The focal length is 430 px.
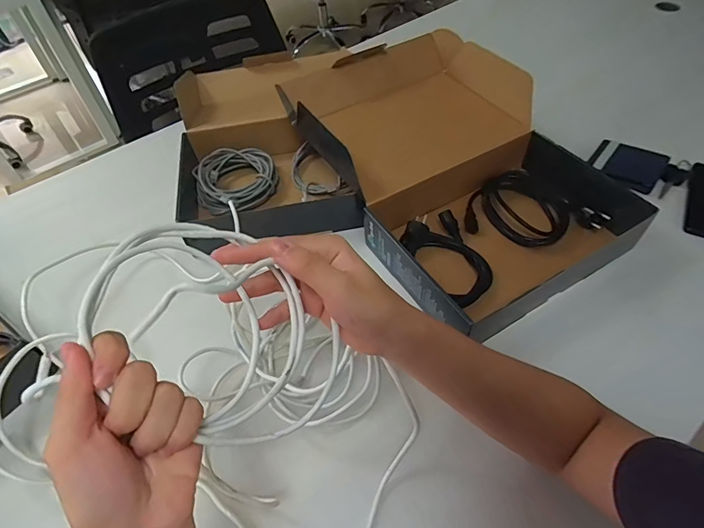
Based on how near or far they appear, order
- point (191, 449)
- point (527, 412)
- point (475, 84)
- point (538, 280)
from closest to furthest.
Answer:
point (191, 449) < point (527, 412) < point (538, 280) < point (475, 84)

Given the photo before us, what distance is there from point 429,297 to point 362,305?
270mm

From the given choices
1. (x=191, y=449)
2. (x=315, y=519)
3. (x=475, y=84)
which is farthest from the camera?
(x=475, y=84)

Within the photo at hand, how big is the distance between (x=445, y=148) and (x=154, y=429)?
24.93 inches

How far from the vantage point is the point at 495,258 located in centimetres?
66.4

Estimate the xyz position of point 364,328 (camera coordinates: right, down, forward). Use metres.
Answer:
(0.009, 0.047, 0.313)

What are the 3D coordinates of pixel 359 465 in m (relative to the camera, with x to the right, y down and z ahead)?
(0.008, 0.217, 0.463)

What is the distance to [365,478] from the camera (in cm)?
45.6

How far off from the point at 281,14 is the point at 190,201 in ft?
7.375

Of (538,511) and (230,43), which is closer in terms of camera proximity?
(538,511)

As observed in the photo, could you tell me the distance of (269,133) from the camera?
80.6 cm

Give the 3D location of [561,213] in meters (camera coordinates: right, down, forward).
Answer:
(0.341, -0.082, 0.699)

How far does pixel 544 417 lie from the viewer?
1.213 ft

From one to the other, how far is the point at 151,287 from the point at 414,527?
49.7 cm

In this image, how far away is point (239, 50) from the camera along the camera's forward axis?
1015mm

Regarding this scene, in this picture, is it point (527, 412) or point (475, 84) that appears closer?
point (527, 412)

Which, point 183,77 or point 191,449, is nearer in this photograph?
point 191,449

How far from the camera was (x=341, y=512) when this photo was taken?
0.446 meters

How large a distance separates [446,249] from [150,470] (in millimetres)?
492

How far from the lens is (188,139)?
2.552 ft

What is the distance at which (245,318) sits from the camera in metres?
0.533

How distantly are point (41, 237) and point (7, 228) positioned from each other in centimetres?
4.9

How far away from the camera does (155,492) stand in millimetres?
249
